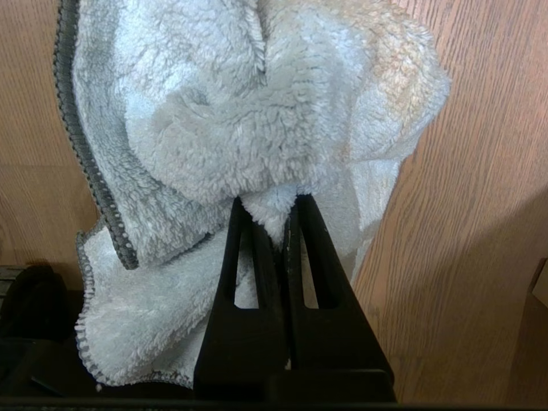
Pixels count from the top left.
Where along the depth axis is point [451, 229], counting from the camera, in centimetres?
49.7 cm
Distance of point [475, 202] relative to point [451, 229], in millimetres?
44 mm
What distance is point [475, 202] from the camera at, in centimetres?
48.3 cm
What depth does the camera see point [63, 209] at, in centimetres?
46.5 cm
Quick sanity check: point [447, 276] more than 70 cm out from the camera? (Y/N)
N
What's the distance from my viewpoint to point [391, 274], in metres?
0.519 m
